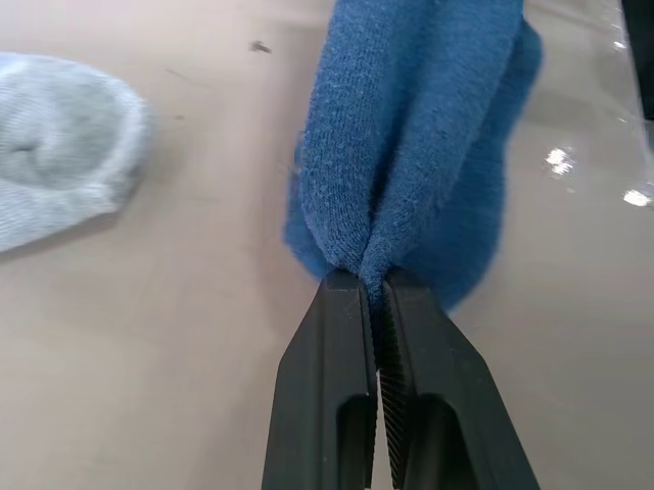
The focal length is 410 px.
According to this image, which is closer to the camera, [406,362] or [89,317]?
[406,362]

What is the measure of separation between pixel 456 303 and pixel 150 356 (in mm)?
80

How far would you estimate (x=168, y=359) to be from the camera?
3.95 inches

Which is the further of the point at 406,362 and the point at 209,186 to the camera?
the point at 209,186

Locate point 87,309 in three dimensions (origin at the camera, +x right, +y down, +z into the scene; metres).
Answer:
(-0.061, 0.016, 0.103)

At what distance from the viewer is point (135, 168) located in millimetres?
122

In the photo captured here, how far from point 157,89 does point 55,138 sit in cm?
3.8

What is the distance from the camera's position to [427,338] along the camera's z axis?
0.222 ft

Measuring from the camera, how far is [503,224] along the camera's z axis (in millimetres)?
125

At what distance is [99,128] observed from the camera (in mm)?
125

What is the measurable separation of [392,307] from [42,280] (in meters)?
0.091

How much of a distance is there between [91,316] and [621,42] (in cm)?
26.3

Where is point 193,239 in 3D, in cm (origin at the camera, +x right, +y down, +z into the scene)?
(-3.8, -0.2, 11.5)

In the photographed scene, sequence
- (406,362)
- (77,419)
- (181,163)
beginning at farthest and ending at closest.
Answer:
1. (181,163)
2. (77,419)
3. (406,362)

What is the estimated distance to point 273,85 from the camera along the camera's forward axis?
15.0 cm

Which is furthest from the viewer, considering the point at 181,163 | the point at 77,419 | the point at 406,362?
the point at 181,163

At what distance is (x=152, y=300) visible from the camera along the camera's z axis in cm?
10.6

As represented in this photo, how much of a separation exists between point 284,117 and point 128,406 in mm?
101

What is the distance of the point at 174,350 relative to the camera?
0.101m

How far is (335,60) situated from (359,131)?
2.5 cm

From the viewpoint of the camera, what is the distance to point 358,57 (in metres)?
0.109

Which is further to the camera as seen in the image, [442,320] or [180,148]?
[180,148]

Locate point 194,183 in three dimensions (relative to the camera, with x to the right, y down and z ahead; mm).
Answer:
(-41, -19, 124)
